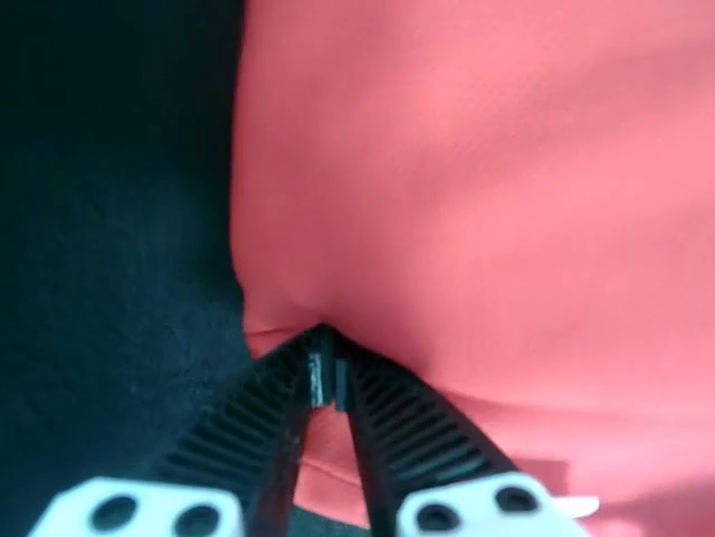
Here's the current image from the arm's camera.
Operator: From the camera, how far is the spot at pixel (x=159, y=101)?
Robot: about 14.6 centimeters
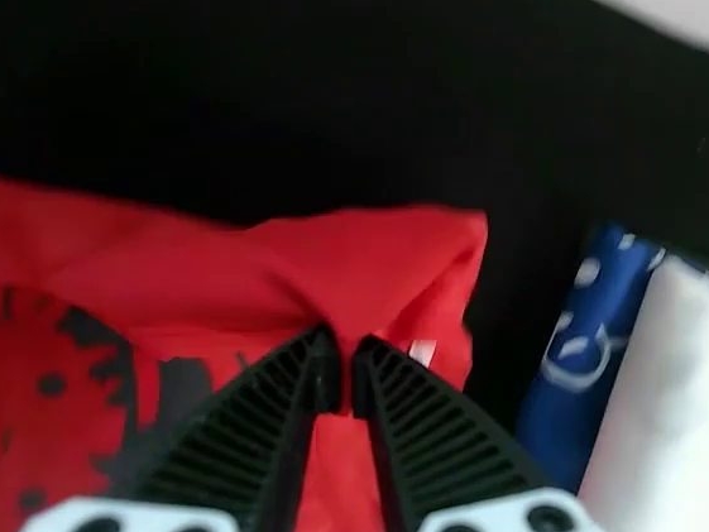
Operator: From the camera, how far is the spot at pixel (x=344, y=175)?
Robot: about 26.5 centimeters
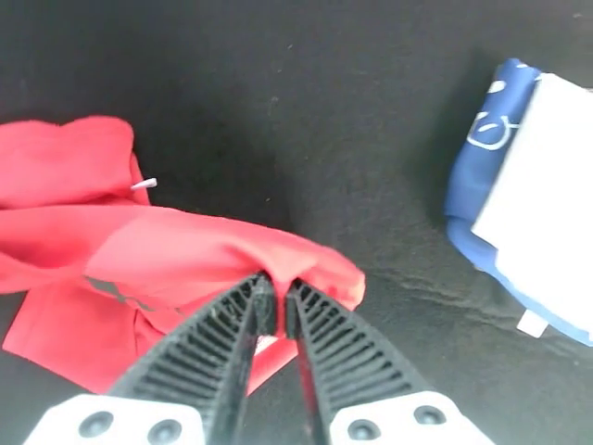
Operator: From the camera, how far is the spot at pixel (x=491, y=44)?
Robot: about 30.3 centimeters
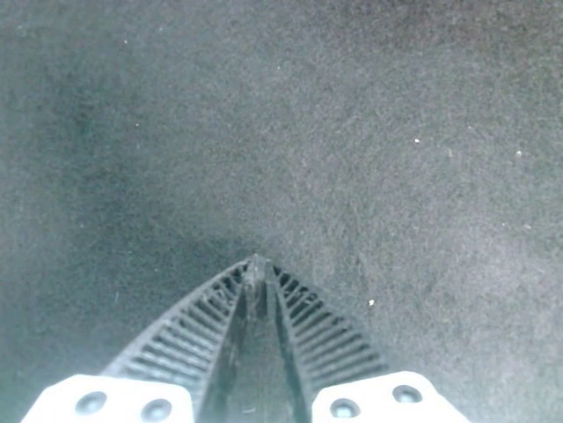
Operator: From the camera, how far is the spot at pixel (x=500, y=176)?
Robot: about 13.1 centimeters
